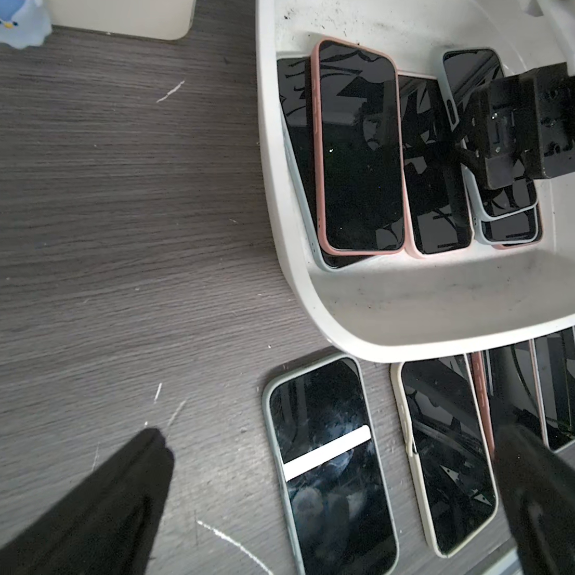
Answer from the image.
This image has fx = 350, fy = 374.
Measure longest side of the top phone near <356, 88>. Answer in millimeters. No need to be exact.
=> 149 mm
